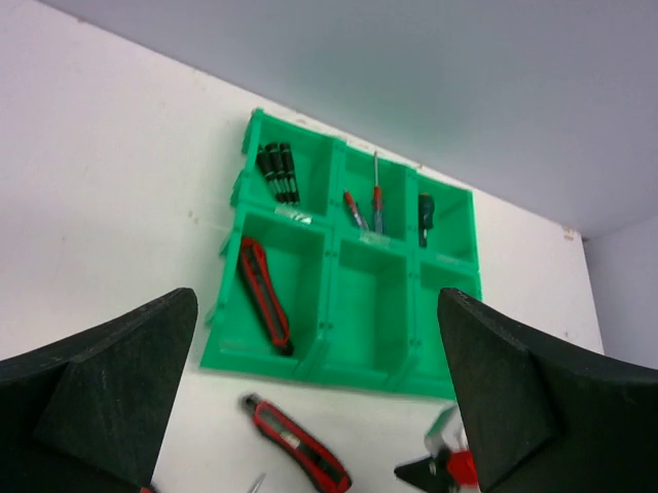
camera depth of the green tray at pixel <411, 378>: 50 cm
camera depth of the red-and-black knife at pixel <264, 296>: 49 cm
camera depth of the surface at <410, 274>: 53 cm
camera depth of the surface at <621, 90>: 58 cm
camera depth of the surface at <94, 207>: 45 cm
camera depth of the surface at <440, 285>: 62 cm
